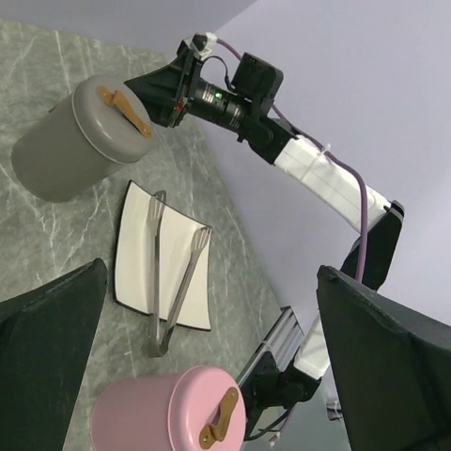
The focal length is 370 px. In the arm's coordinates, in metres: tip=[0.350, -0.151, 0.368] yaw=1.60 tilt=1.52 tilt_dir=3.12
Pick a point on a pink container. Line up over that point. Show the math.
Pink container: at (163, 412)
Spot straight below the gripper: left of the picture
Error right in the picture ≈ 0.193 m
Error up in the picture ≈ -0.009 m
Picture right, in the arm's axes = (cos(yaw), sin(yaw)) = (cos(1.60), sin(1.60)) = (-0.029, 1.000)
Picture up, in the arm's axes = (-sin(yaw), cos(yaw)) = (-1.000, -0.029)
Move = error right × picture right + error up × picture up = 0.193 × (-0.029, 1.000) + (-0.009) × (-1.000, -0.029) = (0.003, 0.193) m
Target = tip + move = (0.350, -0.151) + (0.003, 0.193) = (0.353, 0.042) m
Length of the move = √(0.003² + 0.193²) = 0.193 m
Already lined up (within 0.02 m)? 0.193 ≥ 0.02, so no
